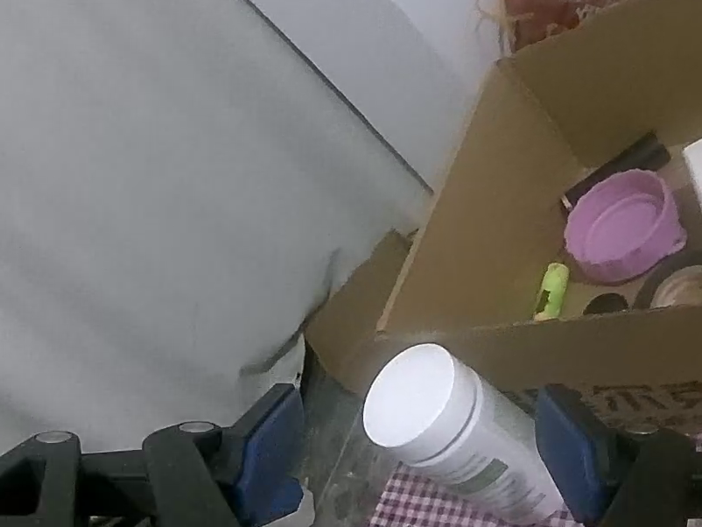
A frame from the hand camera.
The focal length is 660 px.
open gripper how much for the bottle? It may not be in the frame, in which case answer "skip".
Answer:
4.9 cm.
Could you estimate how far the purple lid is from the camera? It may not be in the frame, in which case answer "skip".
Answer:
38.2 cm.
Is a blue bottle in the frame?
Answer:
Nope.
